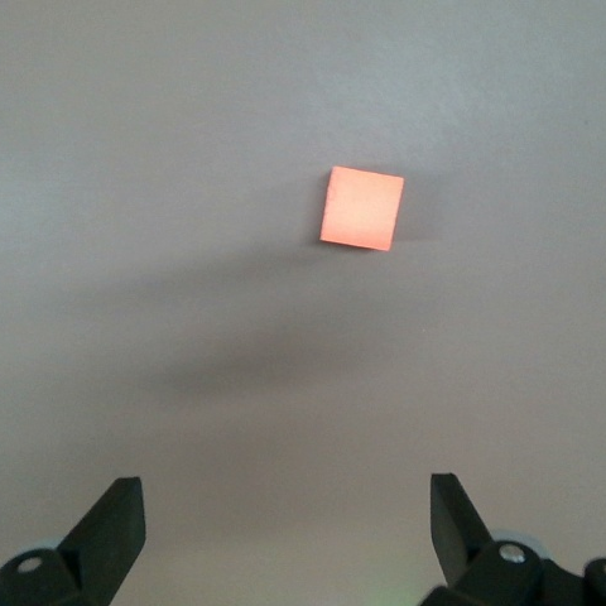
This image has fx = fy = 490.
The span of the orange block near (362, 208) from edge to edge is 6.5 cm.
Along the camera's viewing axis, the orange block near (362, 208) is 42.1 cm out.
